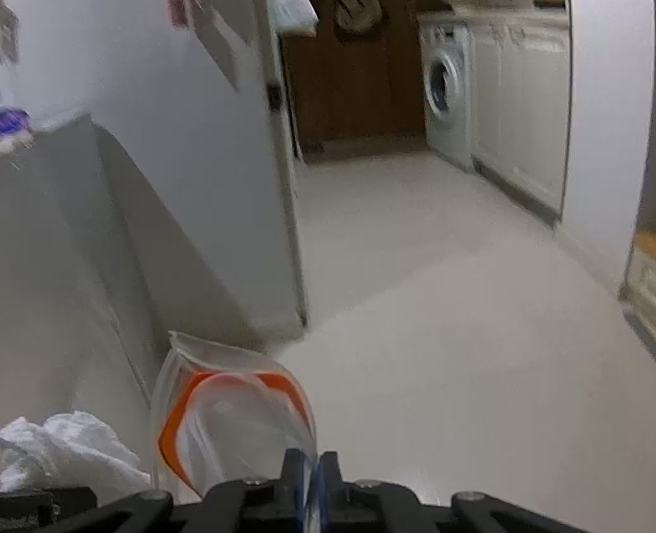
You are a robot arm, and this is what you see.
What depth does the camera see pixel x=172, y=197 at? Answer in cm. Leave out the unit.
112.1

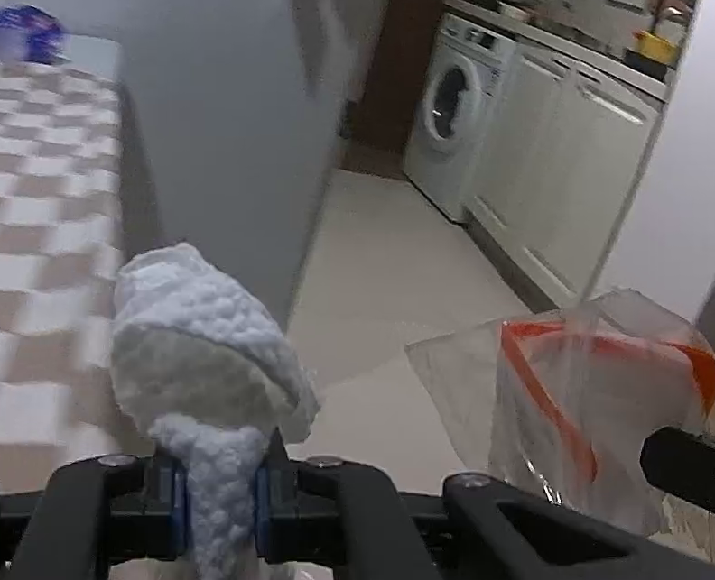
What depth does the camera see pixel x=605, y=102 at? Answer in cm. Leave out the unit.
204.1

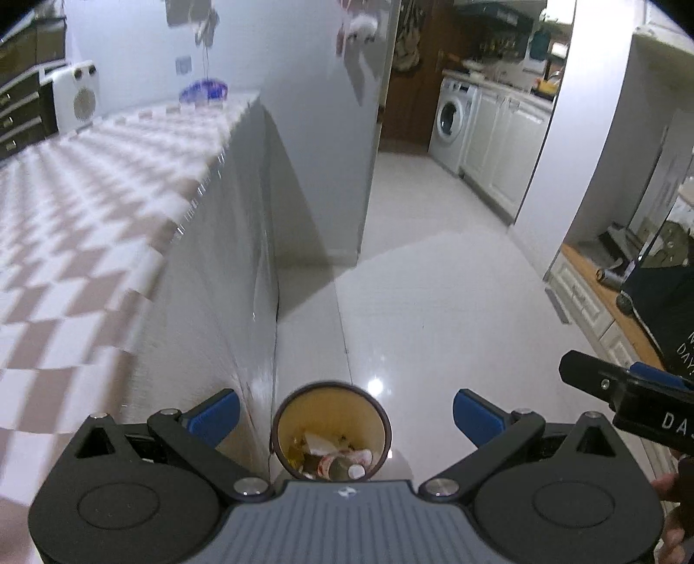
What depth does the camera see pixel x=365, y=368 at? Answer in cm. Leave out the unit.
107.8

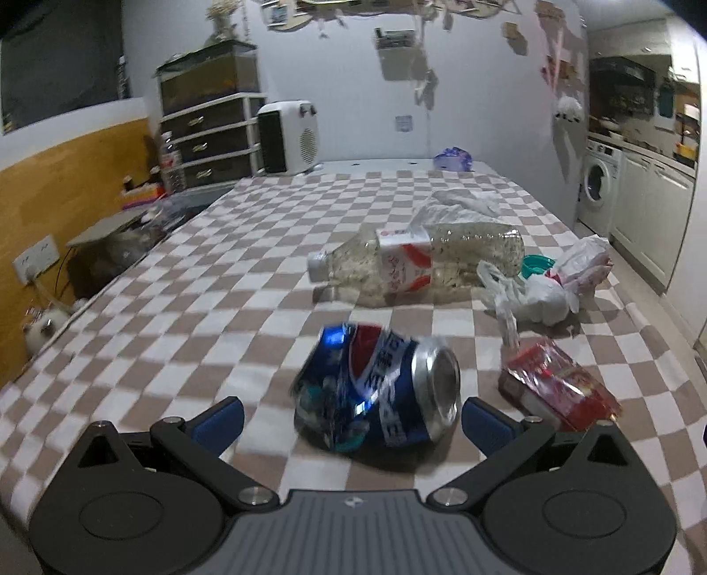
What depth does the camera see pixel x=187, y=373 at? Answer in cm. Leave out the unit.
26.0

